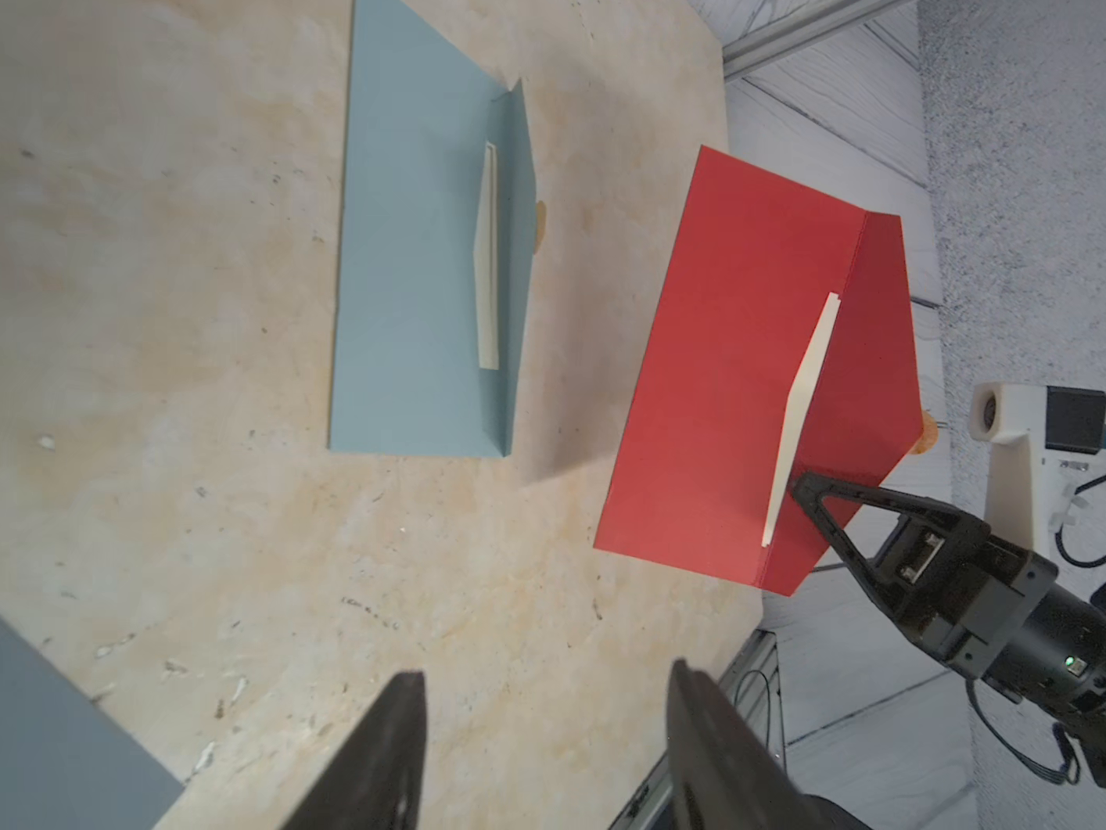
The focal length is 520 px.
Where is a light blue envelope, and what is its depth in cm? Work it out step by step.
Location: (418, 258)
Edge pixels: (425, 455), (449, 42)
Apparent size = √((449 − 425)² + (455 − 42)²) = 414 px
Real size ≈ 21.9 cm
Depth = focal length × real size ÷ apparent size = 520 × 21.9 ÷ 414 = 27.5 cm
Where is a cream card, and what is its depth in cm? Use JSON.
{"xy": [799, 410], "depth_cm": 29.1}
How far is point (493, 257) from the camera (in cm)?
32.0
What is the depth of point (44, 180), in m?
0.161
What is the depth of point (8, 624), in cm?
15.0
